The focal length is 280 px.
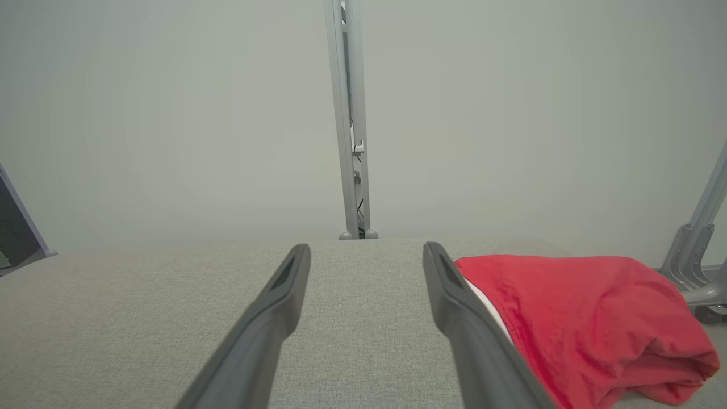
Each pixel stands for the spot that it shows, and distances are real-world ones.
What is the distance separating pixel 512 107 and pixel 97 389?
34.51 inches

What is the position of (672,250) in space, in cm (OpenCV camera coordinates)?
(93.8, 7.7, 80.0)

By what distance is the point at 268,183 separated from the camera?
780 mm

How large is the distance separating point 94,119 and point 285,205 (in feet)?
1.776

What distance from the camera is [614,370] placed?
0.201m

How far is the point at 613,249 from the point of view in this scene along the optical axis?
806 mm

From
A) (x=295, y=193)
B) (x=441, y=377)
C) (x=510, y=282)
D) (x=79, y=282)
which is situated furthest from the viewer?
(x=295, y=193)

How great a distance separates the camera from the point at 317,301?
0.359m

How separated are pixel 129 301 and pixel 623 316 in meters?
0.563

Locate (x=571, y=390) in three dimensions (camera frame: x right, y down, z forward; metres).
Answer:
(0.157, 0.124, 0.203)

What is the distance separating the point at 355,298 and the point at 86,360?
306 millimetres

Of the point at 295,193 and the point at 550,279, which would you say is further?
the point at 295,193

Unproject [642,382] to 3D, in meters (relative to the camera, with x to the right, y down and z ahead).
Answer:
(0.227, 0.127, 0.213)

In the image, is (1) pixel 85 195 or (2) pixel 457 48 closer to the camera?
(2) pixel 457 48

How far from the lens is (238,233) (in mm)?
843

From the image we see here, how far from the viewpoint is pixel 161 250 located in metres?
0.541

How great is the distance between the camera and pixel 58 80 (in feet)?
2.216

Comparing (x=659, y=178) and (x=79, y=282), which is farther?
(x=659, y=178)

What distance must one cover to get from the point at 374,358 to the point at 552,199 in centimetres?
73.6

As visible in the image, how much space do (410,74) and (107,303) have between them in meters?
0.723

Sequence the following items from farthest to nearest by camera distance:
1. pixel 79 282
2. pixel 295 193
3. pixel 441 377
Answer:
pixel 295 193, pixel 79 282, pixel 441 377

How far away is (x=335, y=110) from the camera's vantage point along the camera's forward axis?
70.5 centimetres

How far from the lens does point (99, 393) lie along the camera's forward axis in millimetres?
259
